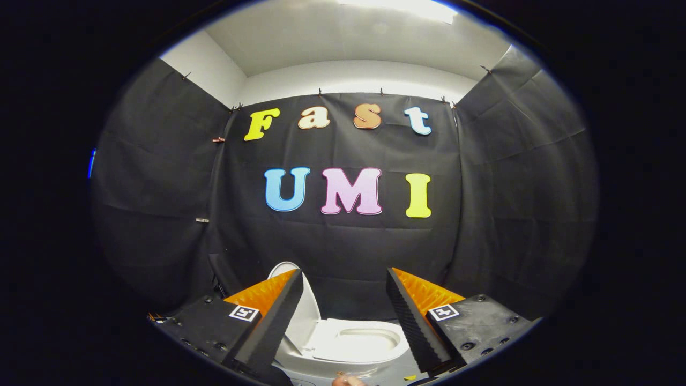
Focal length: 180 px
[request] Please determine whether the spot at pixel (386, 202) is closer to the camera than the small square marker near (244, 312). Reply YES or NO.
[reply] NO
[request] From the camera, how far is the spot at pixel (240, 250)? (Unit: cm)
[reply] Estimated at 100.6 cm.
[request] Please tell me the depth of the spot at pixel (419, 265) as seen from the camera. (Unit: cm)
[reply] 93.7 cm.
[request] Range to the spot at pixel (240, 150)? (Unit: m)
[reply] Maybe 1.159 m.
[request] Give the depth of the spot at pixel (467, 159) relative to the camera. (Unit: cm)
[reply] Roughly 99.0 cm from the viewpoint.
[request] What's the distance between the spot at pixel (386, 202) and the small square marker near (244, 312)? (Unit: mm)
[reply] Roughly 983 mm in a straight line.
